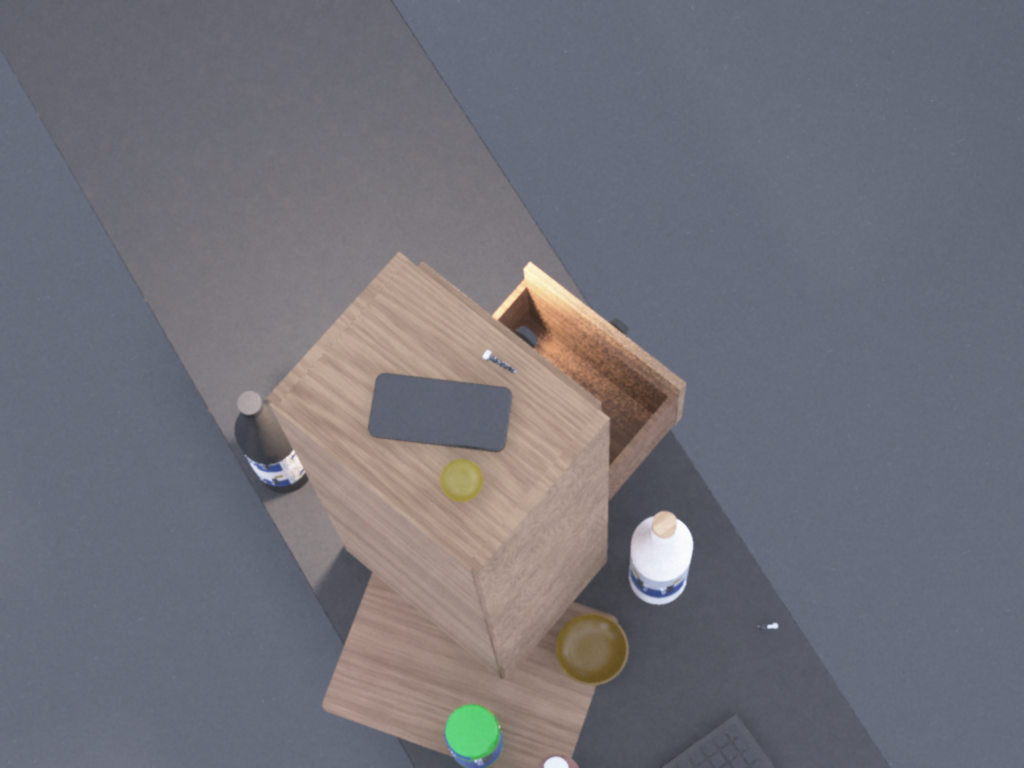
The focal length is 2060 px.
Question: What depth does the camera see the bottle at (660, 558) at in m? Digits only.
Answer: 2.52

Question: Let me know whether the spot at (502, 747) is farther from the camera than 1 m. True or false?
Answer: true

Question: The ball at (461, 480) from the bottle at (660, 558), distance in m? Digits only.
Answer: 0.55

Question: Depth reading at the jar at (474, 736) in m? Digits only.
Answer: 2.56

Question: Given the spot at (296, 17) and the ball at (461, 480), return the one closer to the camera.
Answer: ball at (461, 480)

Question: How far off is the spot at (819, 638) from whoever took this picture in m? Digits only.
Answer: 3.61

